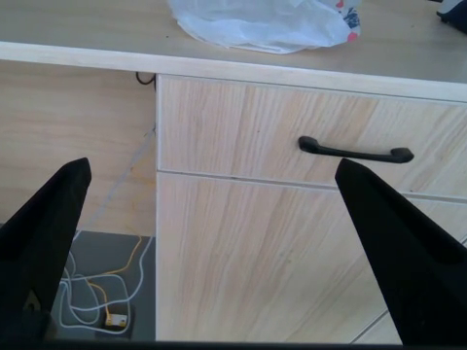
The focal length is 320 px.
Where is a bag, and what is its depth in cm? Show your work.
Position in the image: (267, 25)
Edge pixels: (180, 26), (359, 26)
Apparent size = 359 - 180 = 179 px
True size: about 18.8 cm
Depth = focal length * true size / apparent size = 320 * 18.8 / 179 = 33.6 cm
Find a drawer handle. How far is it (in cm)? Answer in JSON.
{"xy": [401, 156], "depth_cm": 35.9}
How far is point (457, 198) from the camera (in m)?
0.407
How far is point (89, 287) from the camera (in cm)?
111.9
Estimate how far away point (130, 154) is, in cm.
101.0
